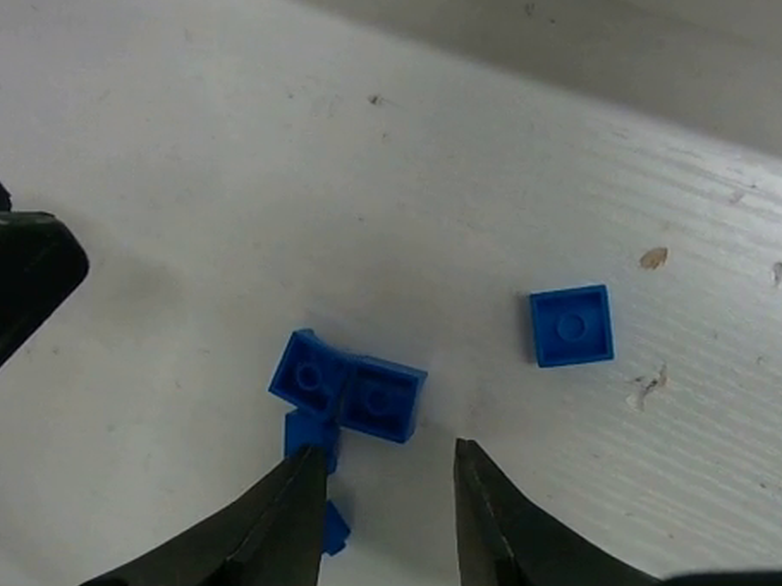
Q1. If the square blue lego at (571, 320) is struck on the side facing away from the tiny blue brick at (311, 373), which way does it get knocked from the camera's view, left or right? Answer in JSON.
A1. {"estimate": "left"}

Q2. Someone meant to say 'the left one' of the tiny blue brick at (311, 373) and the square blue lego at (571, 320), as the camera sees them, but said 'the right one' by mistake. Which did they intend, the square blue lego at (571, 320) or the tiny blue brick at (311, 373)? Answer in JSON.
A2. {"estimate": "the tiny blue brick"}

